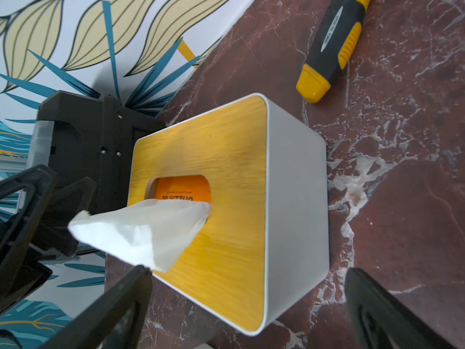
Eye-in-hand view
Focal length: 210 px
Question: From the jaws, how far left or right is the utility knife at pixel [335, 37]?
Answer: right by 0.076 m

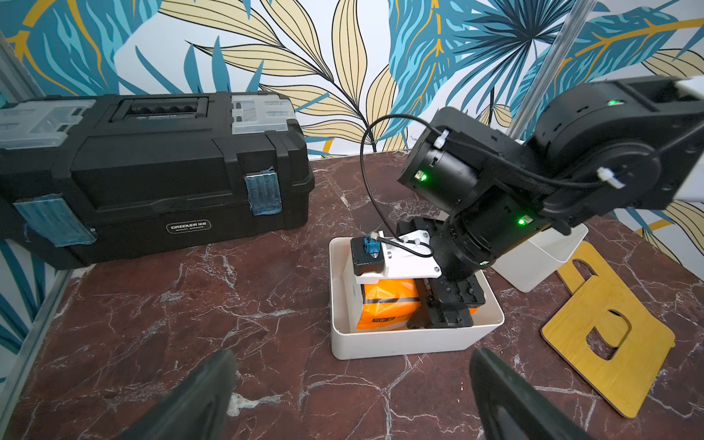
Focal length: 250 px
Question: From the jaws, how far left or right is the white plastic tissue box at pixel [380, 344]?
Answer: right by 0.035 m

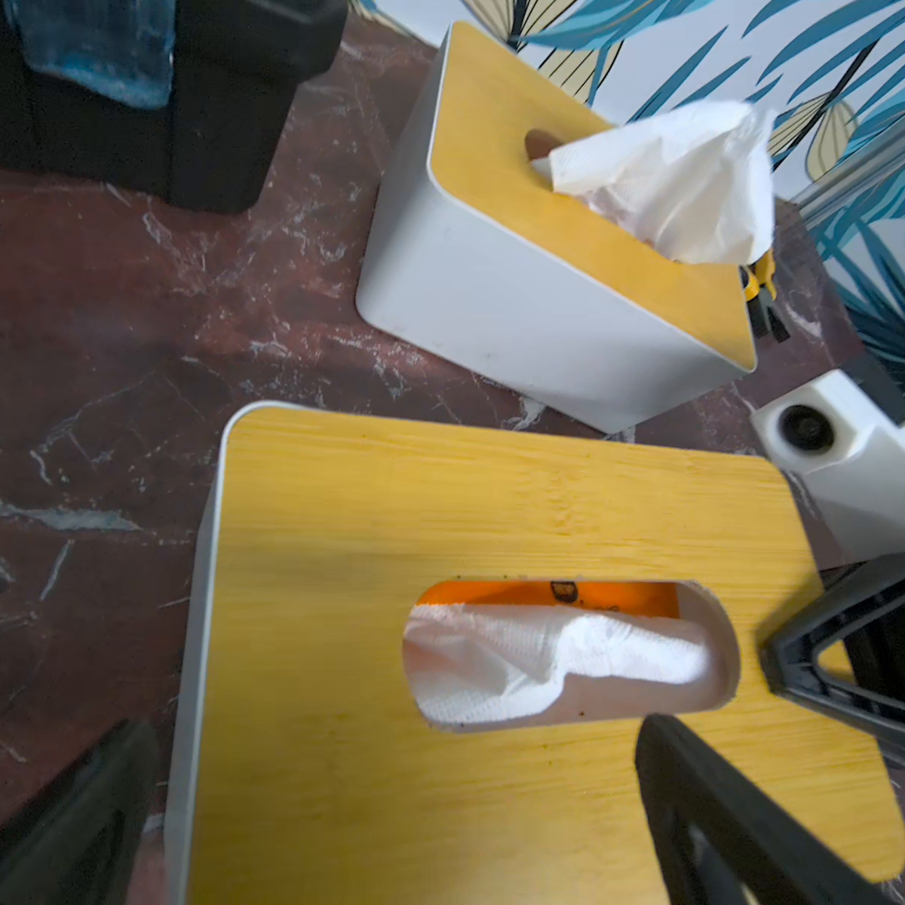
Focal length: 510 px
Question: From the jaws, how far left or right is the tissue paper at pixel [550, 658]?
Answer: right by 0.044 m

